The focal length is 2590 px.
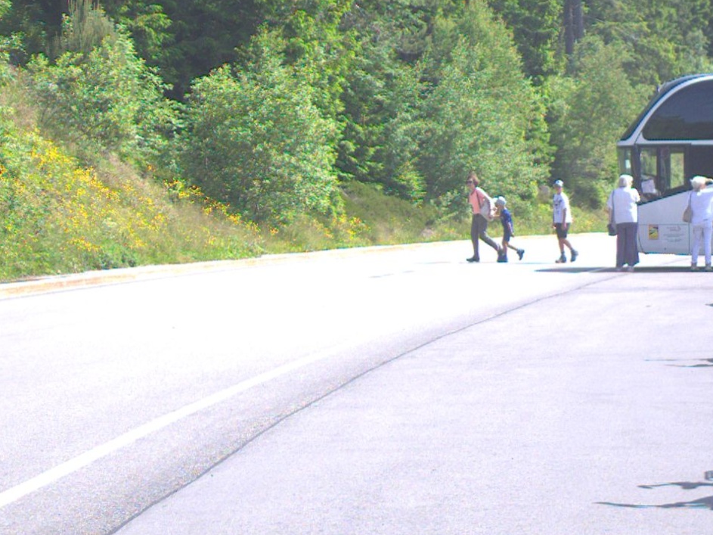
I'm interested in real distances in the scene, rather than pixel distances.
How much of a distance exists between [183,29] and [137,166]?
1086 centimetres

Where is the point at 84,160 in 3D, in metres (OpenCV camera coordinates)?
(-5.84, -2.27, 55.39)

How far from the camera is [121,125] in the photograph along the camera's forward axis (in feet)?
192

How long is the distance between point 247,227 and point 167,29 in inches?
449

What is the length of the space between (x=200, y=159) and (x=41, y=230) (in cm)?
1784

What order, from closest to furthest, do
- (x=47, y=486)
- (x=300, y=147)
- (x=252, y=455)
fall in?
(x=47, y=486) → (x=252, y=455) → (x=300, y=147)

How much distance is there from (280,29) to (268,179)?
7314 millimetres

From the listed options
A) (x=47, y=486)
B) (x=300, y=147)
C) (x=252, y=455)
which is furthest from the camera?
(x=300, y=147)

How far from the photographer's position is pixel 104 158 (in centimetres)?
5679

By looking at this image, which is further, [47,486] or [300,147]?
[300,147]

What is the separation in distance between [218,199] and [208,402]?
45017 millimetres

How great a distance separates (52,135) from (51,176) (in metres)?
2.05

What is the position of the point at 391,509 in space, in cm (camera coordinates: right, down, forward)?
(15, 104, 1128)

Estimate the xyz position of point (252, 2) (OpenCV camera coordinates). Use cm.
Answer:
(-286, -729, 7160)

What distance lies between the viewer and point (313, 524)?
10.8 meters

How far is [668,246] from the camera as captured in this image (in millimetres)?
45453

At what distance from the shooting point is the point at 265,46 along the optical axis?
2811 inches

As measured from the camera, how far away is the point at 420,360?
2047 cm

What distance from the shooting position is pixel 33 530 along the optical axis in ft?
35.4

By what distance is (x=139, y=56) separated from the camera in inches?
2422

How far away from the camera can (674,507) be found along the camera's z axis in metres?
11.3
